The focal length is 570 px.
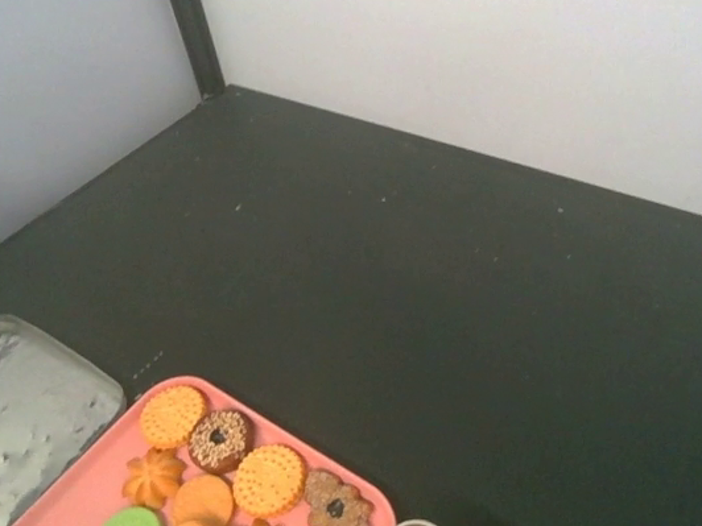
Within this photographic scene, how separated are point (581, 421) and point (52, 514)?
361mm

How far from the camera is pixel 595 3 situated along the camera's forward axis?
457mm

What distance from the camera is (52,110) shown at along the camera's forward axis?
68.1cm

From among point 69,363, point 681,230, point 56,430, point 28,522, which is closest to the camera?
point 28,522

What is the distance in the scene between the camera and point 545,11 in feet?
1.59

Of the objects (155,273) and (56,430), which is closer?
(56,430)

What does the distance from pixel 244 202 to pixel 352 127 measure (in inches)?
6.64

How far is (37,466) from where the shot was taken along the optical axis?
40.7 cm

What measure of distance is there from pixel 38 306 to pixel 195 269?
0.14m

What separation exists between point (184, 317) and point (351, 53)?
1.161ft

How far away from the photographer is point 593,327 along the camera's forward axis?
0.44 metres

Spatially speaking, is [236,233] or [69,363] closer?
[69,363]

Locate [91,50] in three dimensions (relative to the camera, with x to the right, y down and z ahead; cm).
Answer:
(-31.6, -25.9, 69.4)

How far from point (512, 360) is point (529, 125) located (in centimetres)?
26.1

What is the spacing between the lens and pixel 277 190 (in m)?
0.60

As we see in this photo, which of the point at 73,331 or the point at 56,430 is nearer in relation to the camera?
the point at 56,430

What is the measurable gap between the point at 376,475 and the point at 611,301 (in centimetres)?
23.6

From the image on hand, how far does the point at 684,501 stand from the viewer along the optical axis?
13.65 inches

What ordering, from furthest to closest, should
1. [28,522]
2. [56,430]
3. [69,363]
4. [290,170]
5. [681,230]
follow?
1. [290,170]
2. [681,230]
3. [69,363]
4. [56,430]
5. [28,522]

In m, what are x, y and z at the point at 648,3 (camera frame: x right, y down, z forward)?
(0.234, -0.205, 0.433)

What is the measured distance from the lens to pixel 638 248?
0.49 metres

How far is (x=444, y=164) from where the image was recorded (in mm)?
607

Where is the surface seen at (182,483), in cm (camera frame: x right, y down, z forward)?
(-11.2, 14.8, 38.9)
